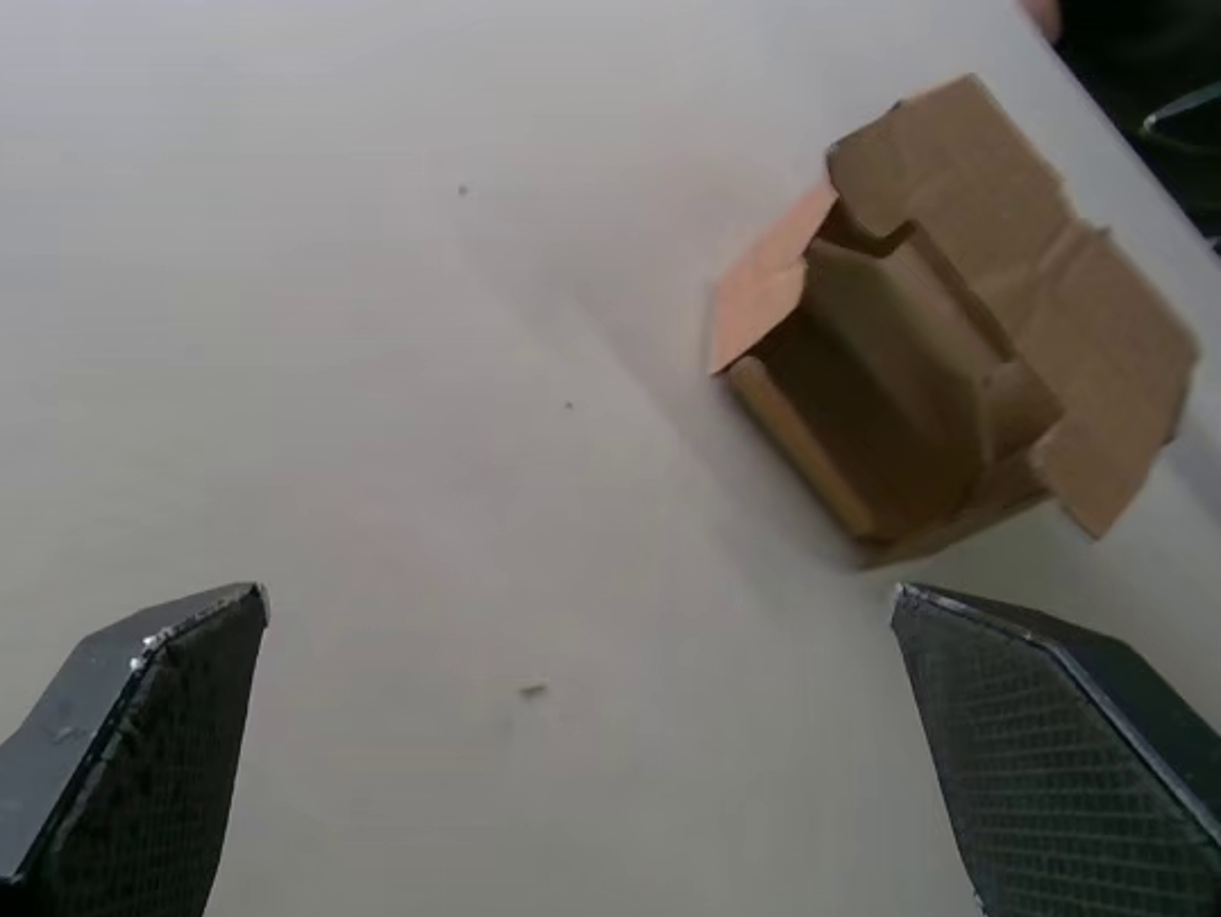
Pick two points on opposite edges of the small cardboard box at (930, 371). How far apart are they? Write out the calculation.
Actual size ≈ 10.6 cm
Edges: (806, 477), (1098, 229)
Apparent size = √((1098 - 806)² + (477 - 229)²) = 383 px
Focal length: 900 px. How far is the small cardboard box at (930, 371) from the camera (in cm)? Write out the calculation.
Distance from the camera = focal length × actual size / apparent size = 900 × 10.6 / 383 = 24.9 cm
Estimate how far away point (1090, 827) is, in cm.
6.7
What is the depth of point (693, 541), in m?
0.21
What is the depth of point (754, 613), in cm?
20.8
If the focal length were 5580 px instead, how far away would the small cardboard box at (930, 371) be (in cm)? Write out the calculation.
Distance from the camera = focal length × actual size / apparent size = 5580 × 10.6 / 383 = 154.4 cm
